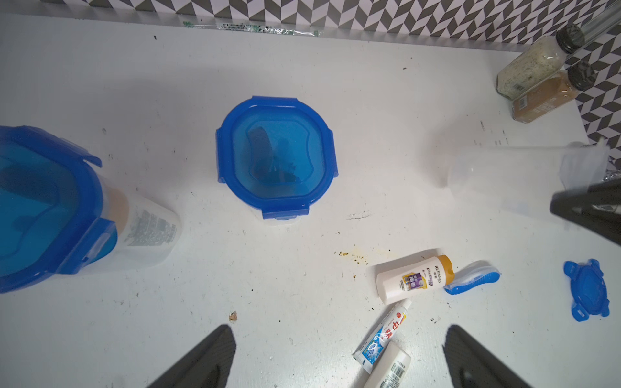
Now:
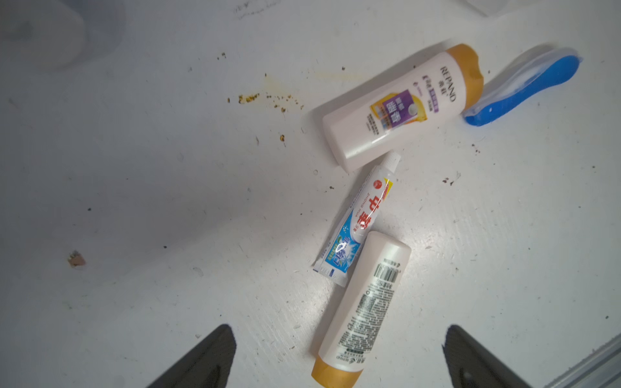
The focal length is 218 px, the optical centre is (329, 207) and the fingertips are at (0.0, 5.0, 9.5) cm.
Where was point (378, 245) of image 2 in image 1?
[395, 351]
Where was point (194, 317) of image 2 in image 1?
[278, 372]
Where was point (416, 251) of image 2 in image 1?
[412, 361]
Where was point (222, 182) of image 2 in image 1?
[319, 292]
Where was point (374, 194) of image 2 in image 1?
[395, 320]
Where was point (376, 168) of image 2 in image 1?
[398, 305]
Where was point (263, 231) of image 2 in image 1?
[331, 325]
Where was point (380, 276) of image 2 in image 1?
[393, 371]
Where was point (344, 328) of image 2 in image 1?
out of view
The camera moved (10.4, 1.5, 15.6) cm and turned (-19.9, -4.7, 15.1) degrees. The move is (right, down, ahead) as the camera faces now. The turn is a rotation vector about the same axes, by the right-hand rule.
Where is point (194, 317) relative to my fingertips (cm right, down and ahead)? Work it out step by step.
Match in image 1: (278, 372)
Lens distortion: small
Corrected for the turn = (278, 372) rotated by (19.9, 4.7, -15.1) degrees = (331, 278)
Shift in x = 331 - 194 = 137 px
Pixels from centre = 331 - 329 = 2 px
Depth = (focal length · move right - pixels from centre · move ahead) / shift = (218 · 10.4 - 2 · 15.6) / 137 = (2267.2 - 31.2) / 137 = 2236 / 137 = 16.3 cm
Right of the camera ≈ -10.1 cm
Down from the camera ≈ 7.7 cm
From the fingertips = (right, down, depth) - fingertips = (-10.1, 7.7, 16.3) - (0.0, 5.0, 9.5) = (-10.1, 2.7, 6.8) cm
Between the fingers? no
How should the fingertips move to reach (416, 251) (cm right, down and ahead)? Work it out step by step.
Match in image 1: (412, 361)
Lens distortion: small, but non-square pixels can throw off triangulation
Depth ≈ 19.2 cm
Right of the camera ≈ 7.6 cm
Down from the camera ≈ 3.6 cm
From the fingertips = (right, down, depth) - fingertips = (7.6, 3.6, 19.2) - (0.0, 5.0, 9.5) = (7.6, -1.4, 9.7) cm
Between the fingers? no
